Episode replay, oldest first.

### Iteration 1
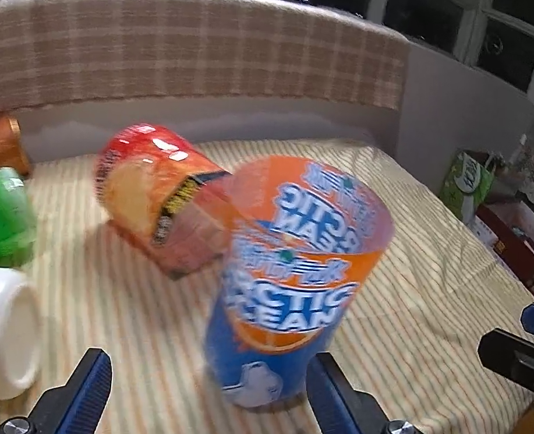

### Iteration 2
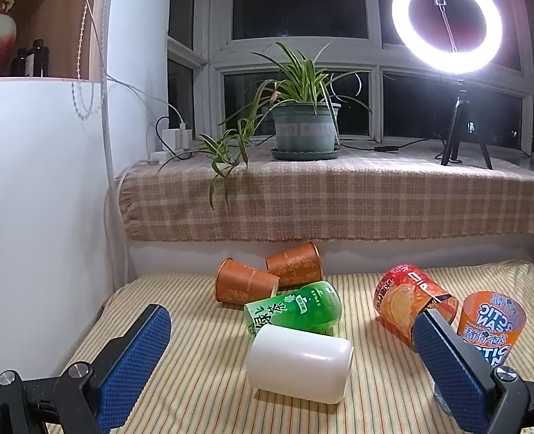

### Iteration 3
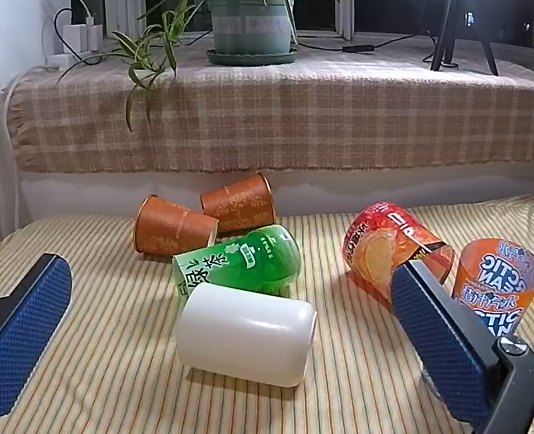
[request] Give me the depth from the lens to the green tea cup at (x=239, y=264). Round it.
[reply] About 14 in
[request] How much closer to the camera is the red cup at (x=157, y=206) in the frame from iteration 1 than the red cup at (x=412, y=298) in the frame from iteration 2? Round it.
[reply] 4 in
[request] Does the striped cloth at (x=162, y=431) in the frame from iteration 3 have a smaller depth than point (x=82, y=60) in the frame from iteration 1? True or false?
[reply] True
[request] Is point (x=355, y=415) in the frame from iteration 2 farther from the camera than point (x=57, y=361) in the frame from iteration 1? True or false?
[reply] True
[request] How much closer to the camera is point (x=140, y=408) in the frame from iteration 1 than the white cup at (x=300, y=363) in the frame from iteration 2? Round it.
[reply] 3 in
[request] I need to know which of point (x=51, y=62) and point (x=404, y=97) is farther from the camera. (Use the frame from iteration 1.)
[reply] Point (x=404, y=97)
